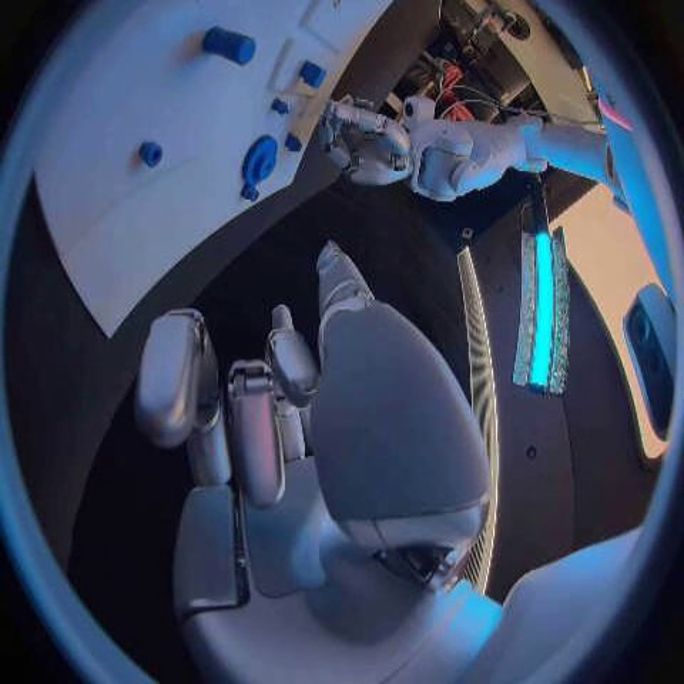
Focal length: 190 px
In the depth comparison of the spot at pixel (193, 241) and the spot at pixel (379, 197), the closer one is the spot at pixel (193, 241).
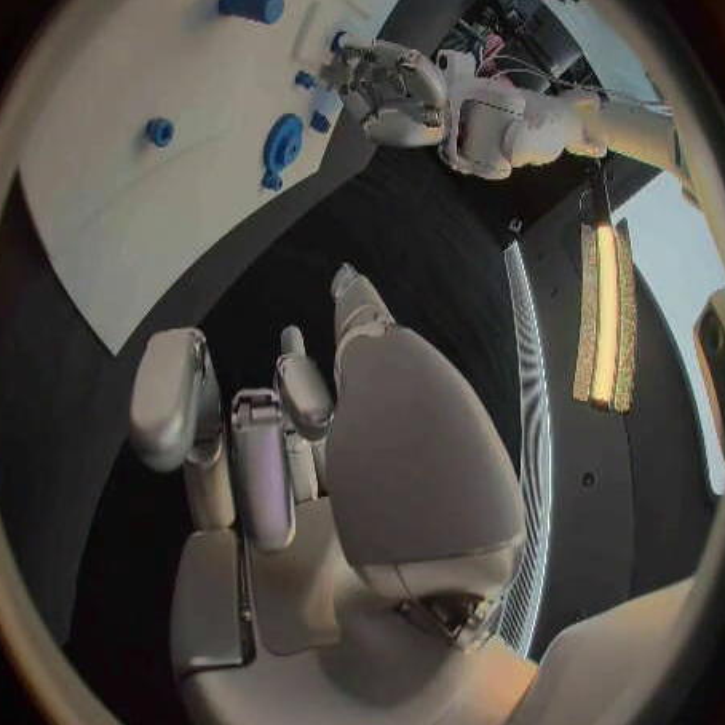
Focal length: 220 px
In the depth comparison of the spot at pixel (534, 401) and the spot at pixel (380, 225), the closer one is the spot at pixel (380, 225).
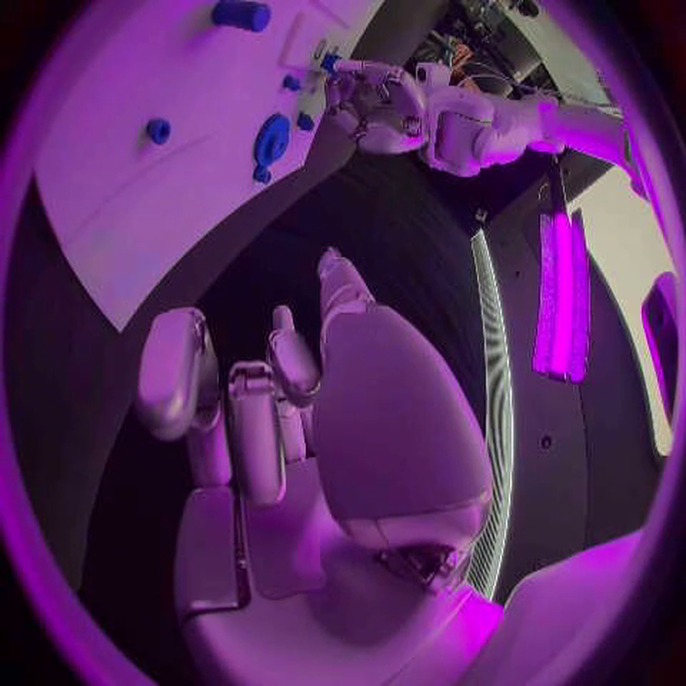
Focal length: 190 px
In the depth comparison of the spot at pixel (255, 152) and the spot at pixel (322, 139), the closer one is the spot at pixel (255, 152).
